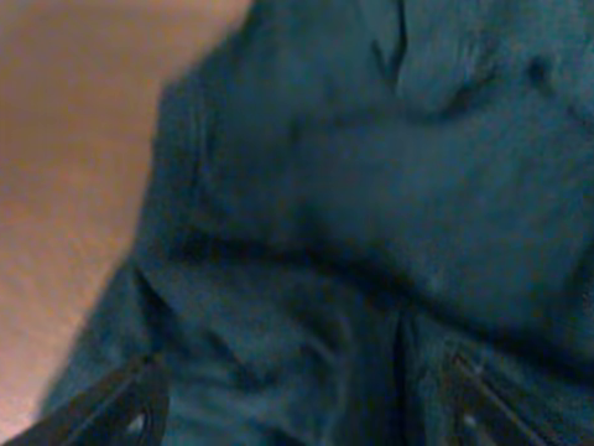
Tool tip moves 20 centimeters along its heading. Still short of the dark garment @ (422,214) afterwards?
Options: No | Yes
No
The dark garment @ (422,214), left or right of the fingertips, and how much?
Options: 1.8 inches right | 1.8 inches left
1.8 inches right
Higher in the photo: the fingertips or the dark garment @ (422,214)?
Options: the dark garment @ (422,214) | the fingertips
the dark garment @ (422,214)
